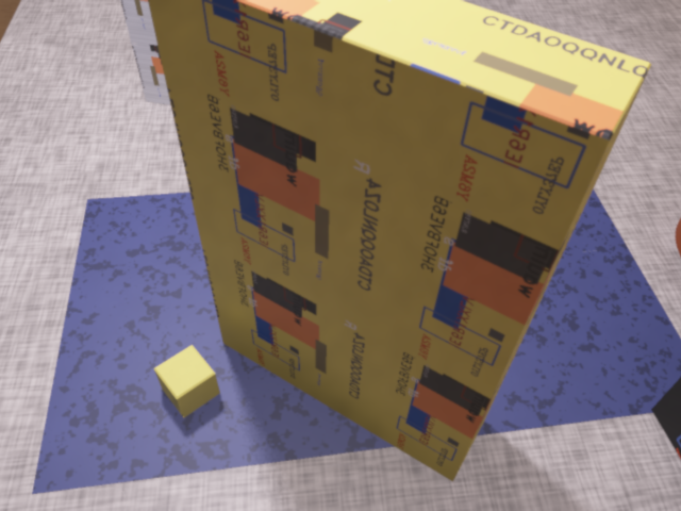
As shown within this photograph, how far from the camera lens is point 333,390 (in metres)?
0.41

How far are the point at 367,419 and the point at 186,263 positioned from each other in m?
0.21

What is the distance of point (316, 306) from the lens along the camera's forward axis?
0.35 m

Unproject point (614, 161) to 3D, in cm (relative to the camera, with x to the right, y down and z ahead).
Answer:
(28.5, -9.8, 62.2)

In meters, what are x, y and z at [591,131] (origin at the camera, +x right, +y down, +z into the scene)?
(0.078, -0.038, 0.186)

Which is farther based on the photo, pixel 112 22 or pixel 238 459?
pixel 112 22

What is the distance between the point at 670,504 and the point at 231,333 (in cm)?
32.0

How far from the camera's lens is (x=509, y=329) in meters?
0.27

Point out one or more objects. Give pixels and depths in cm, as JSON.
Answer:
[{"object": "box", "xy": [386, 192], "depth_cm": 25.4}, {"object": "block", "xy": [187, 380], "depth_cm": 41.1}]

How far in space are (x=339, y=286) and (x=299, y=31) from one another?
0.14 m

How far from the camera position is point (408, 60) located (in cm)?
20.8

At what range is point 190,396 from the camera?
0.41 meters

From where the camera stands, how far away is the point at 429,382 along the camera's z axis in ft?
1.10

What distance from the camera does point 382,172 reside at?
248mm

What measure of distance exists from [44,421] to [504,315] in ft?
1.08

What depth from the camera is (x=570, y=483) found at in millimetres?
402
